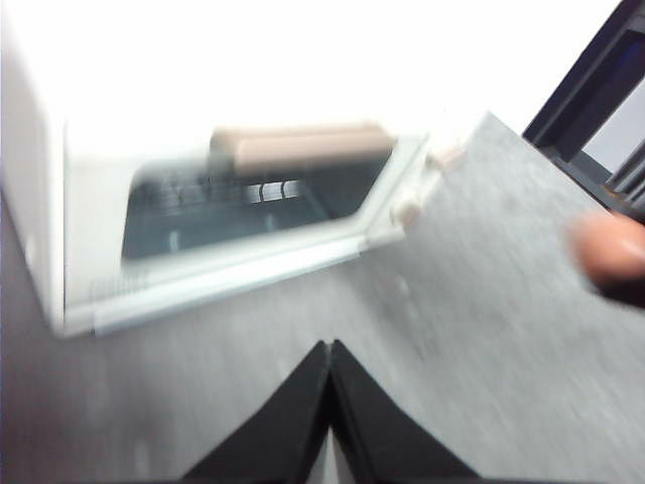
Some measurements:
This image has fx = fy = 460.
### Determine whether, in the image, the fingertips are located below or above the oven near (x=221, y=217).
In the image, the fingertips are below the oven near (x=221, y=217).

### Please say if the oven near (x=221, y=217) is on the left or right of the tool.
Confirmed: left.

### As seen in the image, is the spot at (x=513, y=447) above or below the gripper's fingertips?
The spot at (x=513, y=447) appears below the gripper's fingertips in the image.

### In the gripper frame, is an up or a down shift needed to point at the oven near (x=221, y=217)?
The gripper should go down.

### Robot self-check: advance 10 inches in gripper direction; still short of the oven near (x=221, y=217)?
Yes.

